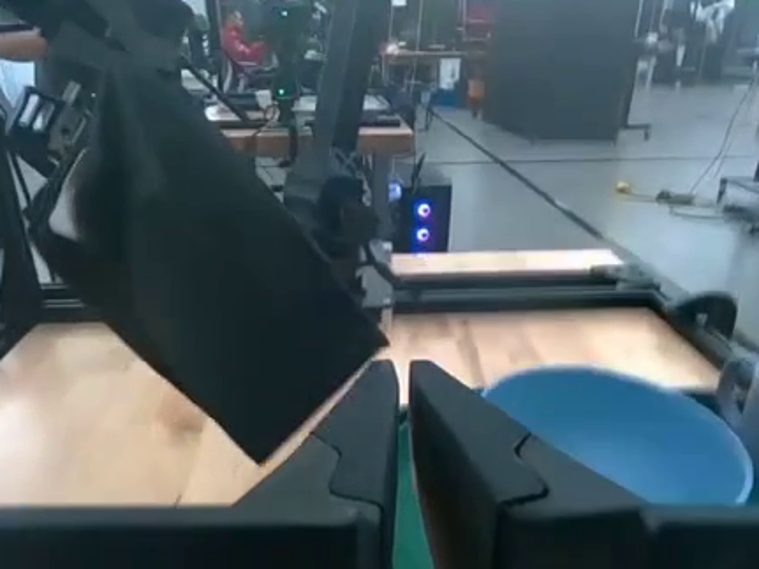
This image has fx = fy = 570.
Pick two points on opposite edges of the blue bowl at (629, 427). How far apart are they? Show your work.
Actual size ≈ 14.2 cm
Edges: (529, 369), (747, 495)
Size in pixels = √((747 - 529)² + (495 - 369)²) = 252 px
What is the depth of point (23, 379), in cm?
53.7
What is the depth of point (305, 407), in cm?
35.8
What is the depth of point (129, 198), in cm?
25.3
